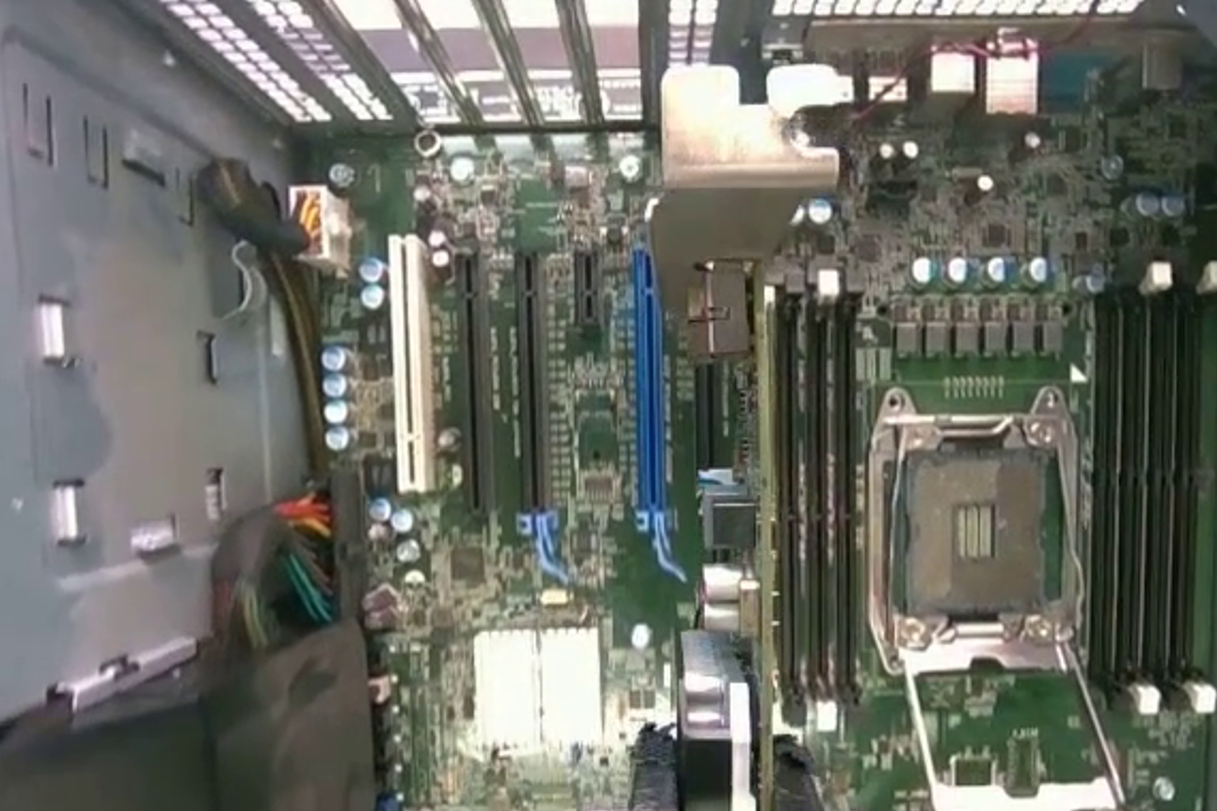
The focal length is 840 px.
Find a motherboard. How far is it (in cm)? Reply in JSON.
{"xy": [974, 415], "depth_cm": 30.0}
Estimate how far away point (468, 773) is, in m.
0.306
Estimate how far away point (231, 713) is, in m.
0.196
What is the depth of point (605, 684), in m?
0.304
